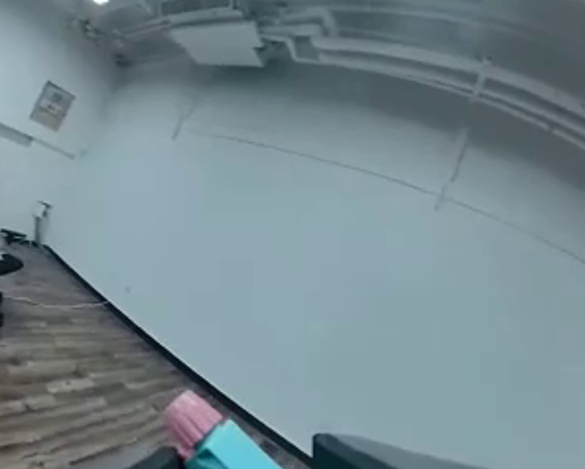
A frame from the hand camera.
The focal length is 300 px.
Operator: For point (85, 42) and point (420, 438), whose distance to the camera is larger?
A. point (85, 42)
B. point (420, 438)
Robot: A
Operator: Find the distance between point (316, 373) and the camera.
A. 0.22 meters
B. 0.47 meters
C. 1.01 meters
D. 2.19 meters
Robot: D
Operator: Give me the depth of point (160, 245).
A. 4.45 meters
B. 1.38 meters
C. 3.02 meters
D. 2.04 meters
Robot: C
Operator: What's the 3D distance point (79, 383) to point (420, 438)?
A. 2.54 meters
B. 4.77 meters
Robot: A
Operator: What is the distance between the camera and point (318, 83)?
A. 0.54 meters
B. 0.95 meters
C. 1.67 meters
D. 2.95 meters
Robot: D
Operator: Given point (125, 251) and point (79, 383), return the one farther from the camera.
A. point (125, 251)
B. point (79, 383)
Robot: A
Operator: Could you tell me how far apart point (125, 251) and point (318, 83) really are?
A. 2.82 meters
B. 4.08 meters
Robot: A
